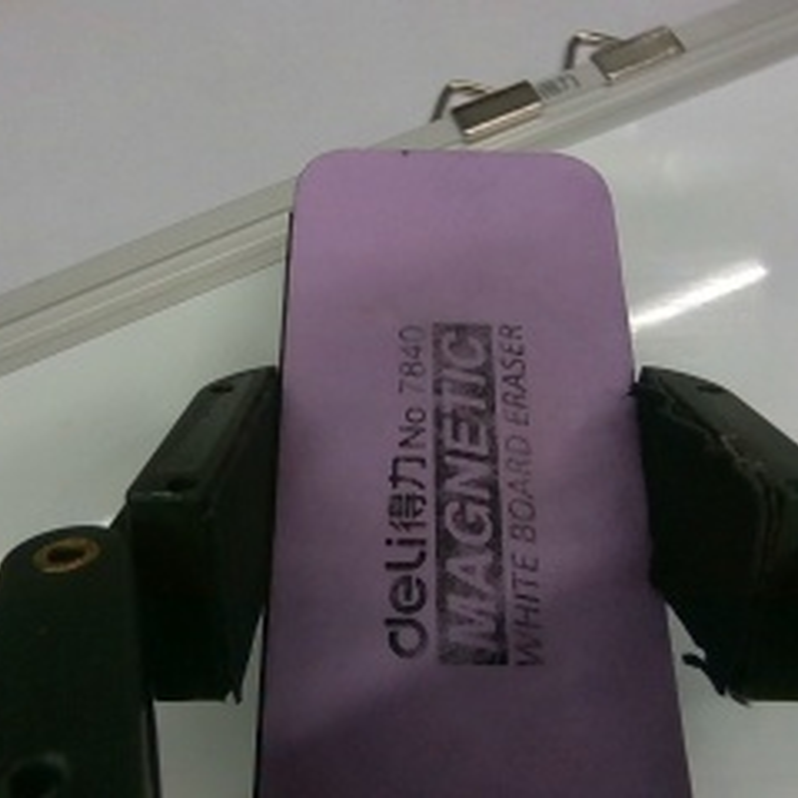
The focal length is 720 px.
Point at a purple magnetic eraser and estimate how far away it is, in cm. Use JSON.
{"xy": [470, 673], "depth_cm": 7.8}
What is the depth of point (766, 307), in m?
0.13
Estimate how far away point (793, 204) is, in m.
0.14
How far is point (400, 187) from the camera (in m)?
0.10
